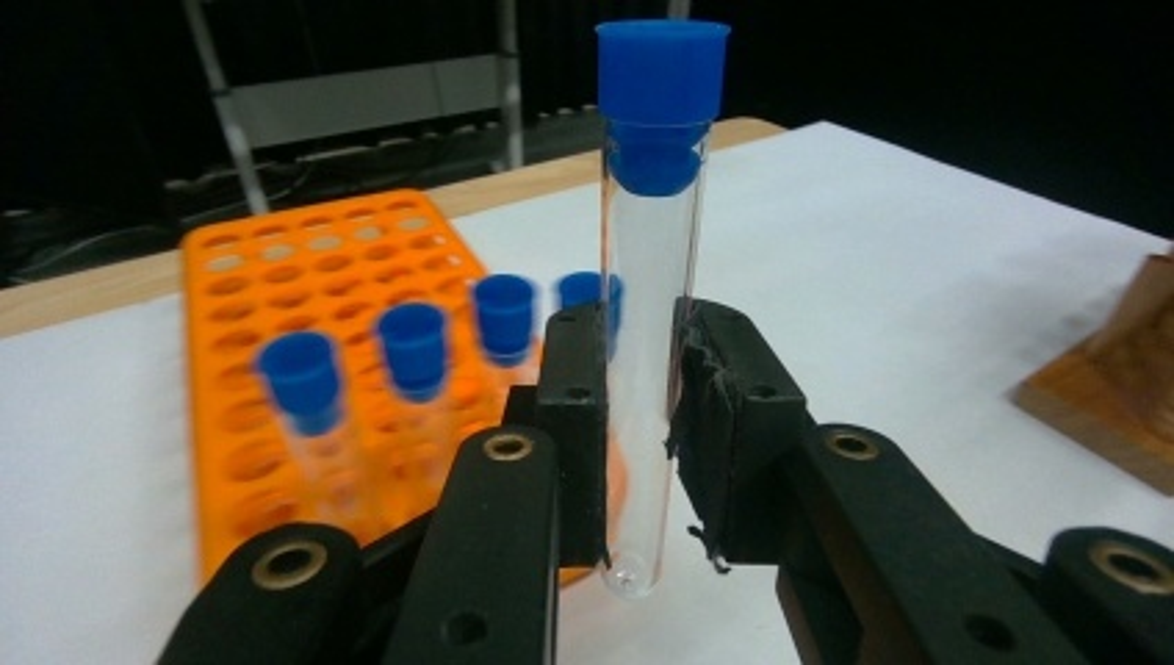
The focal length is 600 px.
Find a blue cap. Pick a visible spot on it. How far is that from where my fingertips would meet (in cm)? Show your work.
Where the fingertips would meet: pixel (638, 373), depth ≈ 11.4 cm
Blue cap: pixel (294, 361), depth ≈ 12.3 cm
Forward = object depth - fingertip depth = 12.3 - 11.4 = 0.9 cm
Right of the fingertips ≈ -7.0 cm
Down from the fingertips ≈ -0.2 cm
Distance = sqrt(forward^2 + right^2 + down^2) = sqrt(0.9^2 + (-7.0)^2 + (-0.2)^2) = 7.1 cm
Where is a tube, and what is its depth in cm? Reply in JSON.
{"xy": [663, 56], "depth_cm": 6.1}
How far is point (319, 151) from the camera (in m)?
1.98
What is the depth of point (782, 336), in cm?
32.6
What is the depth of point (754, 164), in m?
0.52
